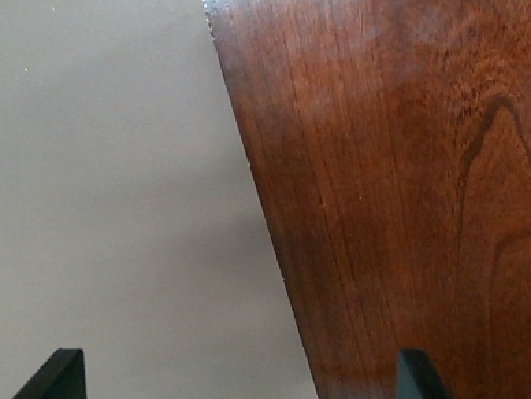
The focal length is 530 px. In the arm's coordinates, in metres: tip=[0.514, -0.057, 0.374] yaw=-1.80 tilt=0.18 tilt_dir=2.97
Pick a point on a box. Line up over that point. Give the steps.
Box: pixel (464, 148)
Going straight down, the gripper lands at: (255, 194)
Offset right in the image ≈ 0.129 m
Offset up in the image ≈ 0.026 m
Image right, in the arm's axes = (cos(yaw), sin(yaw)) = (cos(-1.80), sin(-1.80)) = (-0.227, -0.974)
Image up, in the arm's axes = (-sin(yaw), cos(yaw)) = (0.974, -0.227)
Move = offset right × image right + offset up × image up = 0.129 × (-0.227, -0.974) + 0.026 × (0.974, -0.227) = (-0.004, -0.132) m
Goal = tip + move = (0.514, -0.057) + (-0.004, -0.132) = (0.510, -0.189) m
Distance to move = √((-0.004)² + (-0.132)²) = 0.132 m
Lined up already (within 0.02 m)? 0.132 ≥ 0.02, so no
